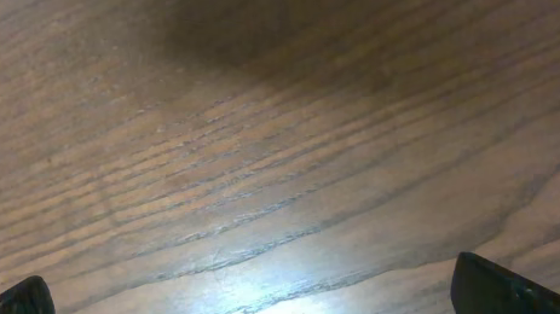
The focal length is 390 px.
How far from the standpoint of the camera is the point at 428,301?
192 millimetres

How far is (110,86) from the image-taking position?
0.181 metres

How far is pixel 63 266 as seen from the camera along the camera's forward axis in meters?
0.188

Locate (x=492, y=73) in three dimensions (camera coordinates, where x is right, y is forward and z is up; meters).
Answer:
(0.094, 0.184, 0.037)

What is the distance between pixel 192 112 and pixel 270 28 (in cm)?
5.3

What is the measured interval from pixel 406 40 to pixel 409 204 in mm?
75

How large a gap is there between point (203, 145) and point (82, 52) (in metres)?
0.074

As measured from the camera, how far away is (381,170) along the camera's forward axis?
18.6 cm

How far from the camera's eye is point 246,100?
0.183 metres

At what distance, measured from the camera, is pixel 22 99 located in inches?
7.11

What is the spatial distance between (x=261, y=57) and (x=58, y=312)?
0.164 meters

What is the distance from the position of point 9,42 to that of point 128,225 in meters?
0.107

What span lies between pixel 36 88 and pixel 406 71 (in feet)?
0.576

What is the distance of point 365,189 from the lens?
187 mm

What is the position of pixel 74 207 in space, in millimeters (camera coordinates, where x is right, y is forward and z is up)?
(-102, 186, -25)

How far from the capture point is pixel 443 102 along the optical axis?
184 millimetres

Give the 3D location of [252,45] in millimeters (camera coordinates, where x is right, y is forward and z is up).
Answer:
(-13, 181, 52)

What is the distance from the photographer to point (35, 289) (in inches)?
3.29
